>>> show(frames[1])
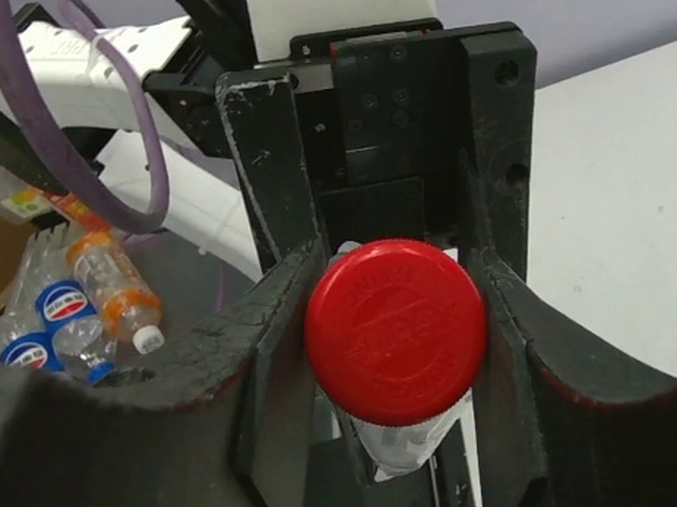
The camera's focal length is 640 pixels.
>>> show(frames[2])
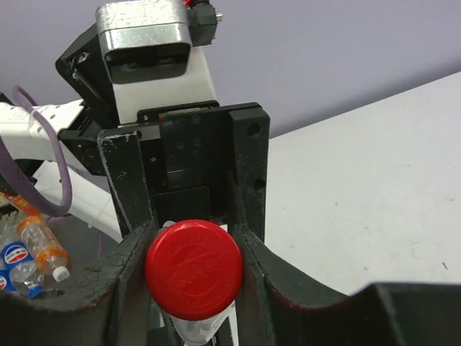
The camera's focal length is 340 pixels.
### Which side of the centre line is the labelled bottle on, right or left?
Left.

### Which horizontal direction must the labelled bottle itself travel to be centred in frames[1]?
Right.

